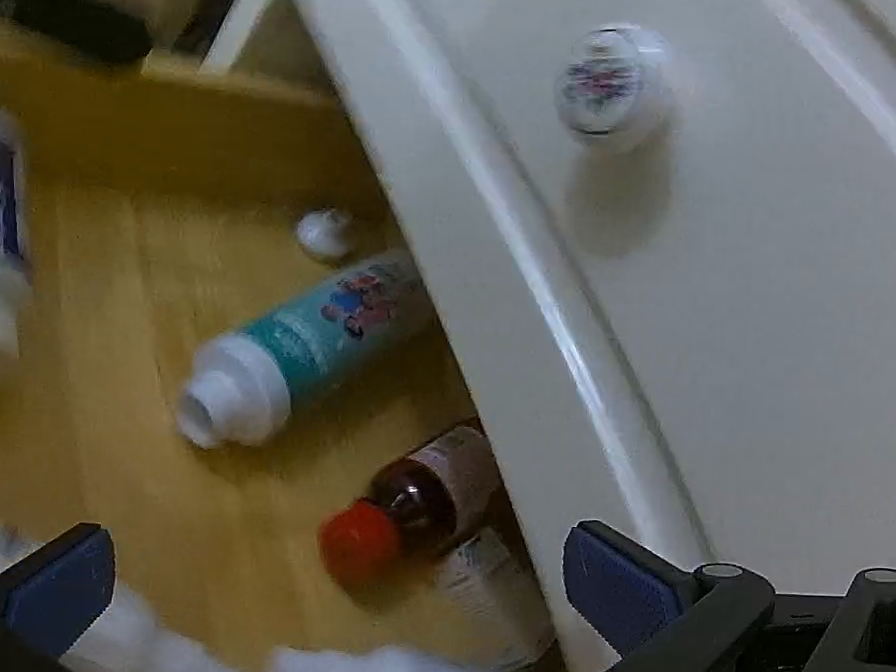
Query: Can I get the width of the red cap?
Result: It's about 34 mm across.
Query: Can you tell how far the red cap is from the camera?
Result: Estimated at 291 mm.
